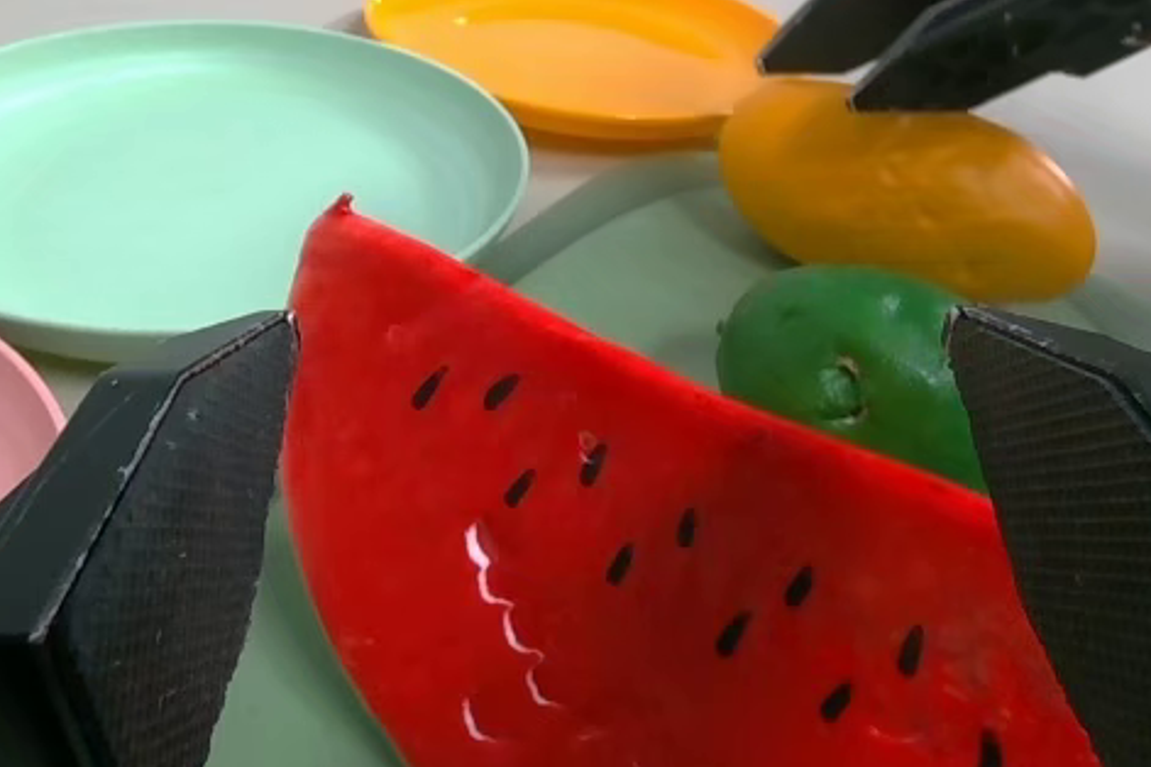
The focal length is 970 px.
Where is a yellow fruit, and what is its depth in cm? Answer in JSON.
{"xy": [942, 199], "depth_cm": 25.7}
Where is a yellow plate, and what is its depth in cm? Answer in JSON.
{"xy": [595, 47], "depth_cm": 44.7}
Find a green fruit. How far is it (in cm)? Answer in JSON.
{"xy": [834, 350], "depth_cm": 19.5}
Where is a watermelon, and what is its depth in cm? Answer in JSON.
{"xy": [626, 607], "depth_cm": 12.7}
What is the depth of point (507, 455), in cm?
13.6
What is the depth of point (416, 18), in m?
0.43
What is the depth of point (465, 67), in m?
0.40
